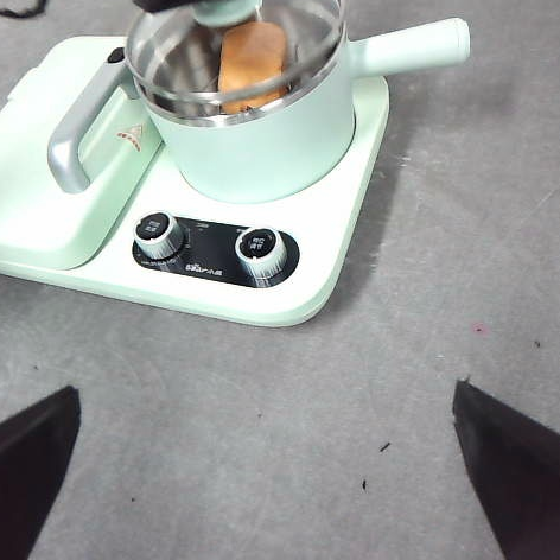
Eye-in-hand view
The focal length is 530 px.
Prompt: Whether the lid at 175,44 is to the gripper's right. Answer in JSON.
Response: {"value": false}

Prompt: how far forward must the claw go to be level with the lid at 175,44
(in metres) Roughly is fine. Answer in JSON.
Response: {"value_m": 0.33}

